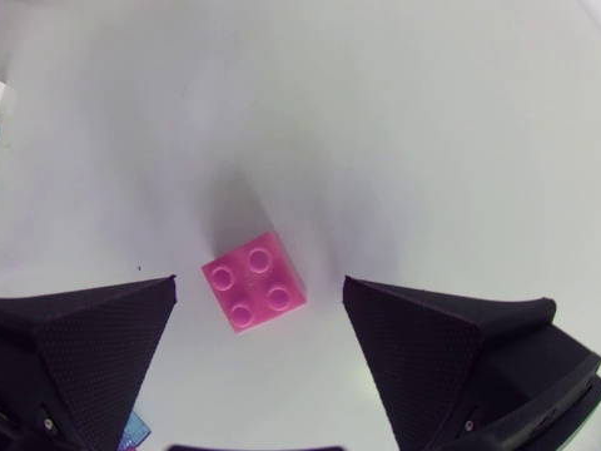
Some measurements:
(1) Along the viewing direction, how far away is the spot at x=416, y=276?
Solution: It's about 0.121 metres away.
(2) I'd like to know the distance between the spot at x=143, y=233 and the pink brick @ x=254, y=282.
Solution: About 0.065 metres, straight-line.
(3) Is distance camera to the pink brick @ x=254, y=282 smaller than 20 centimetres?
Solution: Yes
